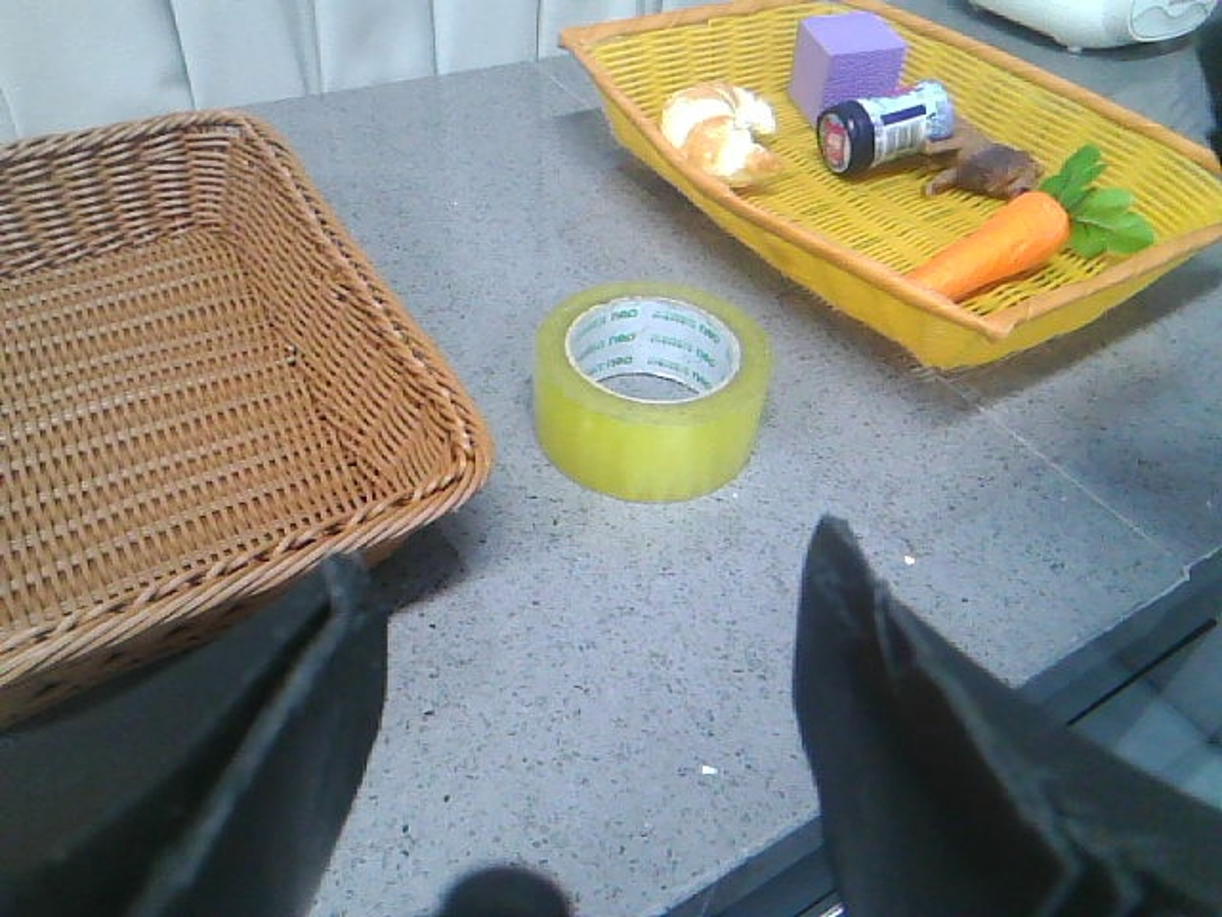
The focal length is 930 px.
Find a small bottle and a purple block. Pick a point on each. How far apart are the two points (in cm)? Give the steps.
Small bottle: at (863, 132), depth ~ 62.8 cm
Purple block: at (846, 52), depth ~ 65.9 cm
Difference in the image plane ~ 6.5 cm
Depth difference = 65.9 - 62.8 = 3.1 cm
Distance = sqrt(difference in the image plane**2 + depth difference**2) = sqrt(6.5**2 + 3.1**2) = 7.2 cm
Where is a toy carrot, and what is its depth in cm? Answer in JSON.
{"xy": [1072, 211], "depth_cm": 57.1}
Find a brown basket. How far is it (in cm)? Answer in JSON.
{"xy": [231, 411], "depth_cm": 43.6}
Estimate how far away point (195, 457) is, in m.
0.41
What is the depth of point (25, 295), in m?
0.49
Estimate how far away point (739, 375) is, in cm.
42.3
